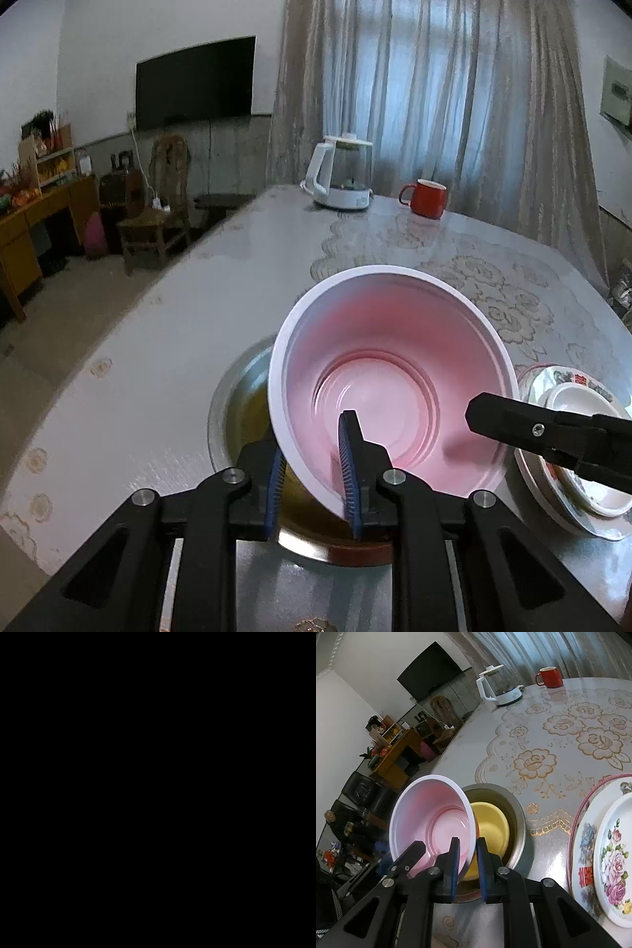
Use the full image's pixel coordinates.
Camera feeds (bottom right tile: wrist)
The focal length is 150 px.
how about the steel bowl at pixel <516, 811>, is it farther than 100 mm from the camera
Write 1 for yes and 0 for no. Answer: 1
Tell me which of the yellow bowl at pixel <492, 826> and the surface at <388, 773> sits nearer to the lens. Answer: the yellow bowl at pixel <492, 826>
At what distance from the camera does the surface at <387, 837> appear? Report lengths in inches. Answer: 82.2 in
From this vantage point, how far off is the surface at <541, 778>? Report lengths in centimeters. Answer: 24.2 cm
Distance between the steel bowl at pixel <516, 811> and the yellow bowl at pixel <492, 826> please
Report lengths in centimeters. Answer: 6.7 cm
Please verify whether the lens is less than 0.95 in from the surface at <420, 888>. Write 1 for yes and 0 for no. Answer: 0
